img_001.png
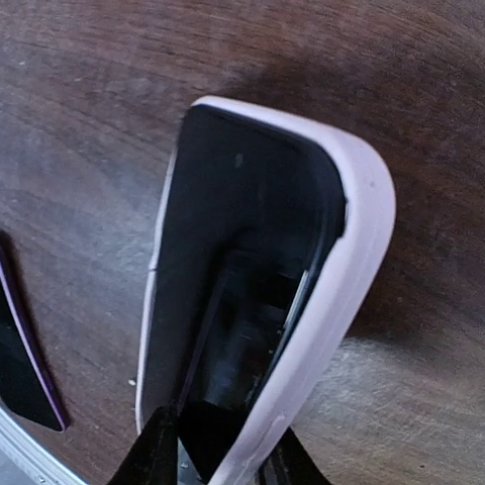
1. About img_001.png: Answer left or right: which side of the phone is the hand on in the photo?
right
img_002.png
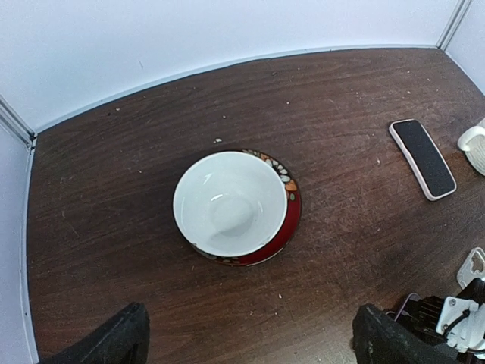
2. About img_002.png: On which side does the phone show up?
right
